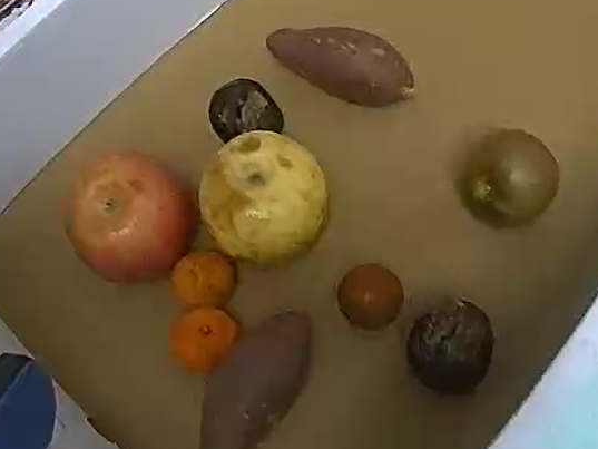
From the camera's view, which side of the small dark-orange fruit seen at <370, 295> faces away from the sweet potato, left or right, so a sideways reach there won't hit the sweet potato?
Right
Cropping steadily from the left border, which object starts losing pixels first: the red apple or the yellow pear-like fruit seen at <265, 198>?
The red apple
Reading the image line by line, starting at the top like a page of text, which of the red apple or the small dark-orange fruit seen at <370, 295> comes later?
The small dark-orange fruit
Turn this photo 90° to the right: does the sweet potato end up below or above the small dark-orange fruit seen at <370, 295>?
Above
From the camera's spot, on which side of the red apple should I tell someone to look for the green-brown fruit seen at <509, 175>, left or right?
Right
